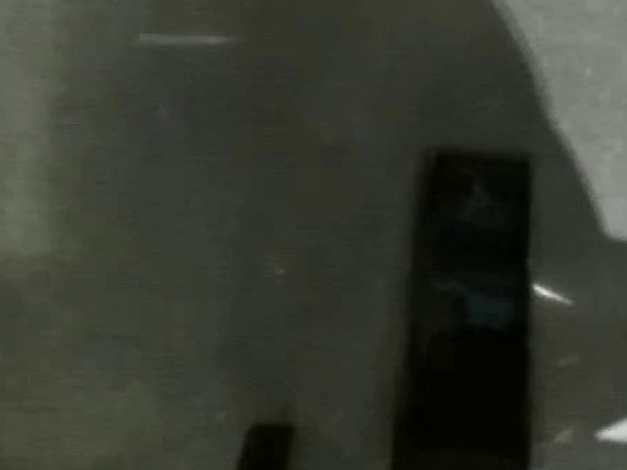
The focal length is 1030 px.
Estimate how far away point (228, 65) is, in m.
0.145
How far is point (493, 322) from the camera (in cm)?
15.3
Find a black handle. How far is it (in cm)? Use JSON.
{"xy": [463, 402], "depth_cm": 15.5}
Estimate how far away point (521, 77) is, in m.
0.149
